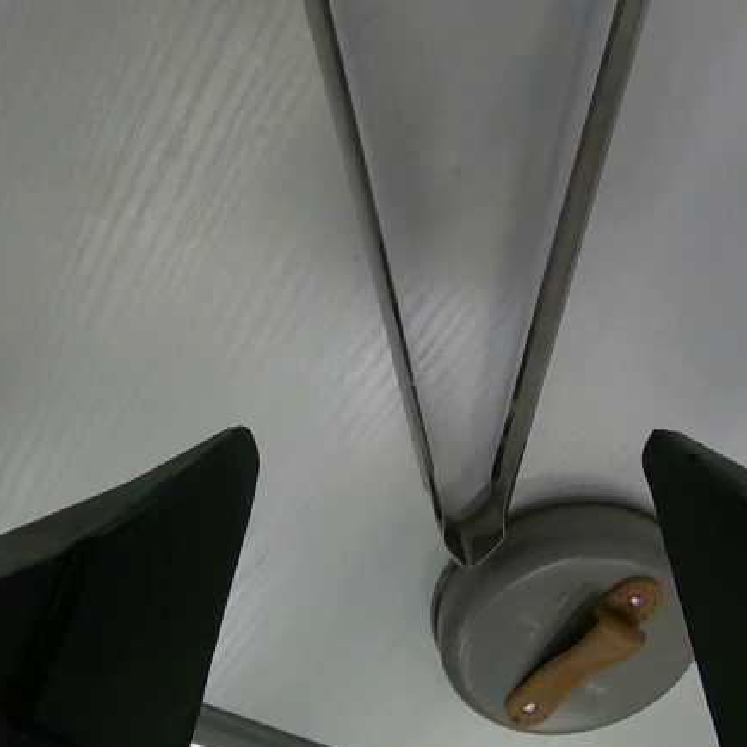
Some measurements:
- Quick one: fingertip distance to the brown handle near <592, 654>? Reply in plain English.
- Measured at the fingertips, my distance to the brown handle near <592, 654> is 134 mm.
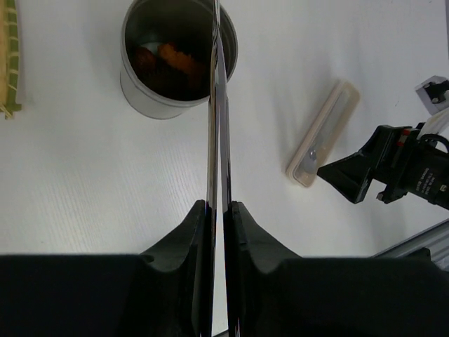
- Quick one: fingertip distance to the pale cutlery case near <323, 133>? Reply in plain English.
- Measured at the fingertips, my distance to the pale cutlery case near <323, 133> is 377 mm.
